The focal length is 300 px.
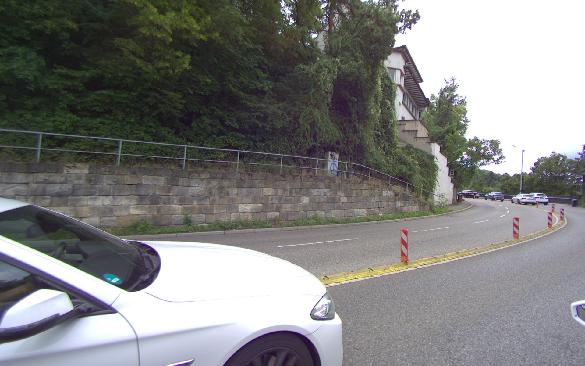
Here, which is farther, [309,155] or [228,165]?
[309,155]

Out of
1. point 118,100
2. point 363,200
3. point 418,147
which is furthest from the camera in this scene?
point 418,147

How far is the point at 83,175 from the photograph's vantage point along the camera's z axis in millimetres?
8810

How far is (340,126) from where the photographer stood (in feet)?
54.4

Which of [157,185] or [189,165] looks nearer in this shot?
[157,185]

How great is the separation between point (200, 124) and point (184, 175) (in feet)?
8.98

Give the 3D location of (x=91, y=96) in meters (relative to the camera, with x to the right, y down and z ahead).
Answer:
(-6.91, -2.90, 10.18)

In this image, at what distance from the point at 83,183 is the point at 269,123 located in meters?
7.63

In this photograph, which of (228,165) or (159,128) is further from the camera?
(228,165)

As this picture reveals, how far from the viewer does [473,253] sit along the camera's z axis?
714 cm

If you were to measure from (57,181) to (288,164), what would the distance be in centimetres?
776

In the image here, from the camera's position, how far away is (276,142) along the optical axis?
14.2 metres

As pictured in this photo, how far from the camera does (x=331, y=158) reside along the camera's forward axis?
14.6 m

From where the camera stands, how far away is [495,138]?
31411mm

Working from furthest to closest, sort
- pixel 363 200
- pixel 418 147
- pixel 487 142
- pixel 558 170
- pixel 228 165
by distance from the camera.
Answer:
pixel 558 170 > pixel 487 142 > pixel 418 147 > pixel 363 200 > pixel 228 165

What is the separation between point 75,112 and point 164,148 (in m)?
3.11

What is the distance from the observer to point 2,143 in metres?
9.19

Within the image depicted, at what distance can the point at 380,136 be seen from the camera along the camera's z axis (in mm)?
21318

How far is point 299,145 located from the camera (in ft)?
48.5

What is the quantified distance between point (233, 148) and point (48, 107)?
637 cm

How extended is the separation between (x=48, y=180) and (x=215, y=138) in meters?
5.68

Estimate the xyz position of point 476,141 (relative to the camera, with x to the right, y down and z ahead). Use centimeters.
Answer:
(1894, -432, 3122)

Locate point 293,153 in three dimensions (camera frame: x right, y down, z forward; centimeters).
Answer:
(-7, -150, 1482)
